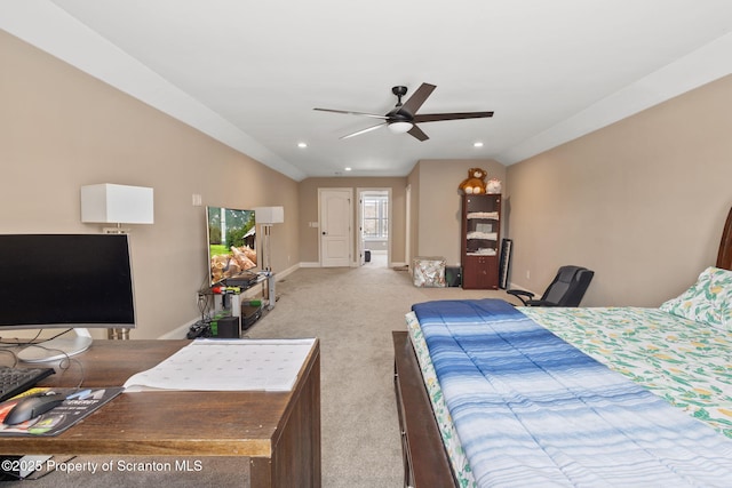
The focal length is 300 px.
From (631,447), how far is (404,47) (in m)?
2.45

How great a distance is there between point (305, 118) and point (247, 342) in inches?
122

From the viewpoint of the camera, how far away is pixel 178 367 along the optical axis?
3.18 ft

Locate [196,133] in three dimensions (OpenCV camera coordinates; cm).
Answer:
(-193, -126, 337)

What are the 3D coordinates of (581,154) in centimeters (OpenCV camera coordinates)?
(270, -112, 370)

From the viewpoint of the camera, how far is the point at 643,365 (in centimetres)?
129

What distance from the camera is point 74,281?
1110mm

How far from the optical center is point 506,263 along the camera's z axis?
555cm

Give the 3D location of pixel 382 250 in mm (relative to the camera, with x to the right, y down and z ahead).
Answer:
(664, 275, 11852)

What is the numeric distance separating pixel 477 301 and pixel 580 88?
2324 mm

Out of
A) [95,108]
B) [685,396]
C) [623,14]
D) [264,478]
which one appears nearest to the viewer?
[264,478]

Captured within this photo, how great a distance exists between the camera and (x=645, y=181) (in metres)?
2.80

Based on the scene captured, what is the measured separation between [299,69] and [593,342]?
110 inches

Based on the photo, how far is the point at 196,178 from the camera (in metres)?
3.38

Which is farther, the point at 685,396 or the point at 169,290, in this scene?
the point at 169,290

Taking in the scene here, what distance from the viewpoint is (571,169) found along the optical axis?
3902 millimetres

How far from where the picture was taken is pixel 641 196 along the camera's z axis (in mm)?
2848

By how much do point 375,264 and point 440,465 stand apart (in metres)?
7.67

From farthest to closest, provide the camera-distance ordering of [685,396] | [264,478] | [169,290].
[169,290]
[685,396]
[264,478]

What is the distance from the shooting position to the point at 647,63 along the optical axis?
237 cm

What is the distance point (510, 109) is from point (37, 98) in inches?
158

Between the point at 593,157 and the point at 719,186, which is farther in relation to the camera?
the point at 593,157
